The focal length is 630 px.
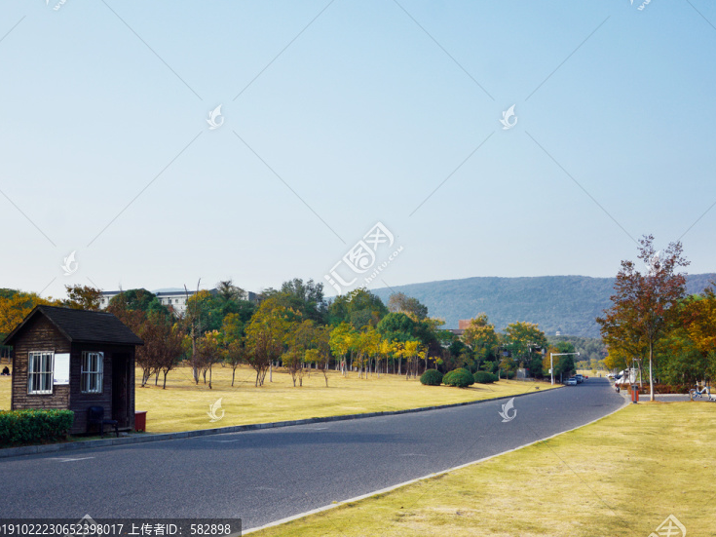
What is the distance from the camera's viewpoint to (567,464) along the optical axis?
42.7ft

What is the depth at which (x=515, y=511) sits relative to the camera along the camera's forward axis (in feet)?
28.5

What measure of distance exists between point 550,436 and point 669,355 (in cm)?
3487

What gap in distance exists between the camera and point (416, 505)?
9066 millimetres

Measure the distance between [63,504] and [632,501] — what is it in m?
8.42

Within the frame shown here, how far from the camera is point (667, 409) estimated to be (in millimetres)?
29585

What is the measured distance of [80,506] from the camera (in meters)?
9.15

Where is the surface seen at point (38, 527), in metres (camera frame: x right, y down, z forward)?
(-4.01, 3.25, 7.94)

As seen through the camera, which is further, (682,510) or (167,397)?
(167,397)

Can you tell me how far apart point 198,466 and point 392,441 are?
21.9 feet

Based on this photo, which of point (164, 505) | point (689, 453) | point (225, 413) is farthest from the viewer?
point (225, 413)

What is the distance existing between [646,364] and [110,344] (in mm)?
51994

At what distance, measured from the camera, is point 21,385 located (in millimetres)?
20523

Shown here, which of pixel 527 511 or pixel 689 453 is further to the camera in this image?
pixel 689 453

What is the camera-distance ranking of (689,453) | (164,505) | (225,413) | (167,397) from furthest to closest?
1. (167,397)
2. (225,413)
3. (689,453)
4. (164,505)

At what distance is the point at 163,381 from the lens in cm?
5088

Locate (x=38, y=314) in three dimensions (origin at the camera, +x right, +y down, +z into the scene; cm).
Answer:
(-1029, 148, 2032)

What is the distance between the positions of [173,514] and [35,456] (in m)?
8.98

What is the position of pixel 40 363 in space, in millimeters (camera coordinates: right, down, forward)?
(-10167, 3029, 20228)

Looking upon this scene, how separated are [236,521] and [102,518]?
5.86 ft

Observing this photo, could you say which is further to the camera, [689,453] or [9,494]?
[689,453]

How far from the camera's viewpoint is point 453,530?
7.58 meters

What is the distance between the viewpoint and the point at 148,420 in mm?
25369
